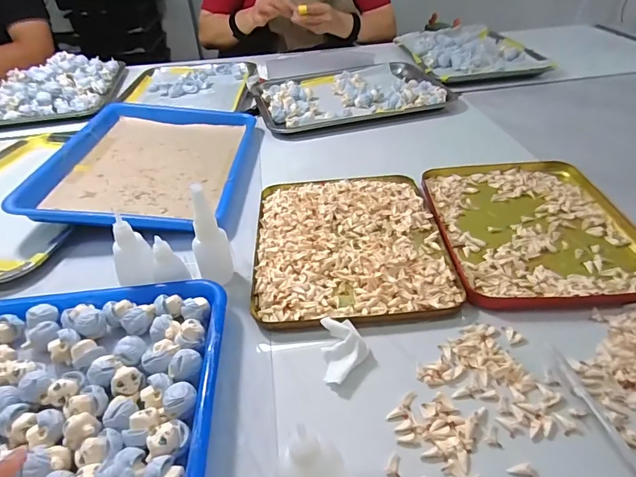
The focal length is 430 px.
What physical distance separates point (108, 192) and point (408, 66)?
68.4 centimetres

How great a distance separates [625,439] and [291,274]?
0.960ft

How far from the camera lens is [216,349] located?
340 mm

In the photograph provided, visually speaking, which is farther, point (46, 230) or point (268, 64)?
point (268, 64)

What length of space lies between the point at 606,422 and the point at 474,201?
28.7 cm

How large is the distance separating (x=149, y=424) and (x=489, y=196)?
449 mm

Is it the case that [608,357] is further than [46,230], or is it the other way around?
[46,230]

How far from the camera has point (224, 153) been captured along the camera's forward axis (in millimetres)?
653

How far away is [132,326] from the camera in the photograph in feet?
1.221

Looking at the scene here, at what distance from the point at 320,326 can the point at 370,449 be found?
0.110 m

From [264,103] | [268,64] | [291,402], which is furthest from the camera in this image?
[268,64]

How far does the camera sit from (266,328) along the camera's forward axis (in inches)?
15.10

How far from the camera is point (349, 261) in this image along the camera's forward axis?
444 mm

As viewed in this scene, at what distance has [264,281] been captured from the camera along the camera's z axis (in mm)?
421

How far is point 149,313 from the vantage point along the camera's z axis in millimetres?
382

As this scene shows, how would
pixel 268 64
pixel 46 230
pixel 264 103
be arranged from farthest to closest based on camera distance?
pixel 268 64 → pixel 264 103 → pixel 46 230

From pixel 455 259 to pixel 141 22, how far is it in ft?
7.032

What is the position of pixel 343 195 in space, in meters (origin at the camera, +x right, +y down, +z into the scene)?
(0.032, -0.054, 0.531)

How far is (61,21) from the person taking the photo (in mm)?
1854

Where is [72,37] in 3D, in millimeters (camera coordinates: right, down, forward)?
(-1072, -880, 1896)

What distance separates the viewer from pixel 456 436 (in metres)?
0.294

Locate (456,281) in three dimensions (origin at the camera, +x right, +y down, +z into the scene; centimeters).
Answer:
(13.5, 4.2, 41.0)

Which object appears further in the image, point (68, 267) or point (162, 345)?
point (68, 267)
